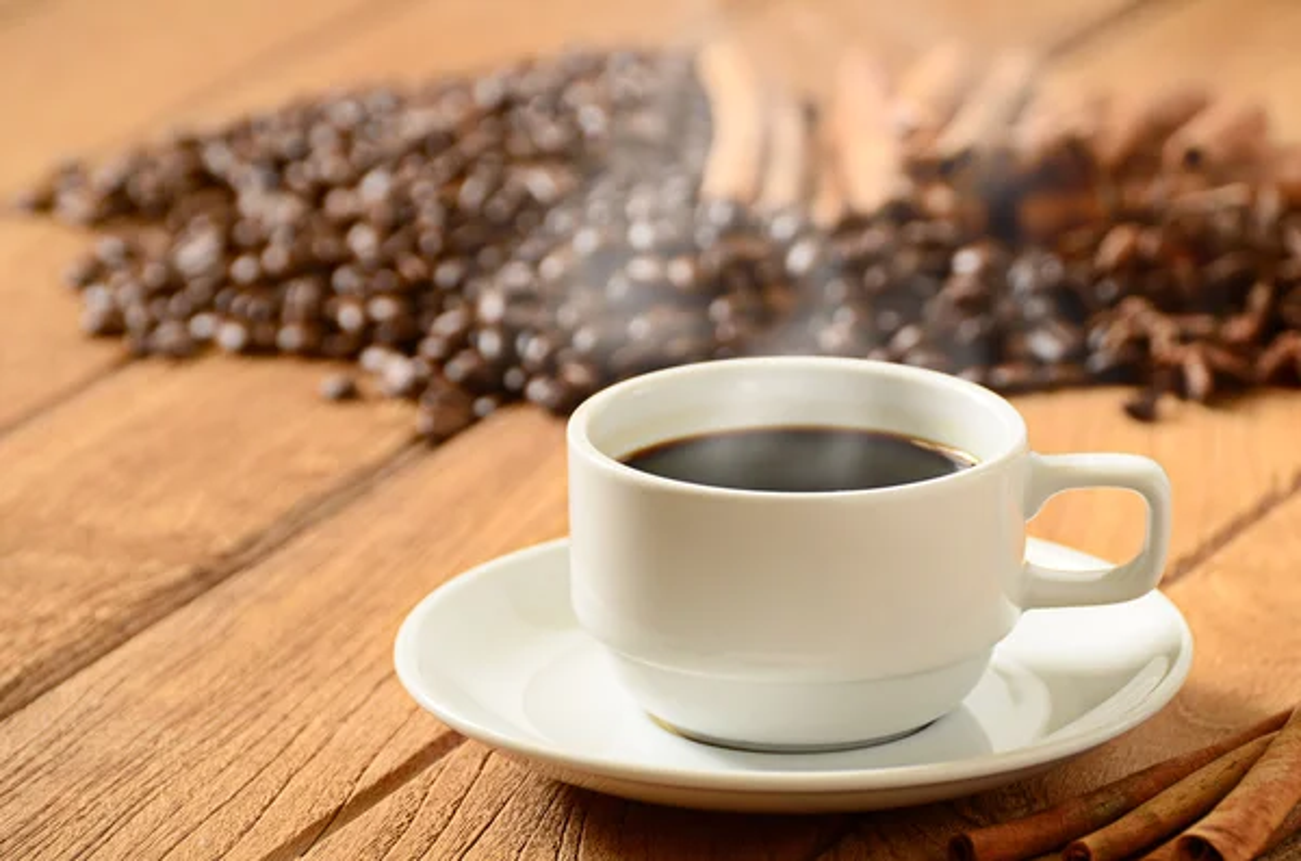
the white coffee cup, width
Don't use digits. seven centimetres
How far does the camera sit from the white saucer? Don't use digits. forty-nine centimetres
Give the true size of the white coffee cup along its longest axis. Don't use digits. ten centimetres
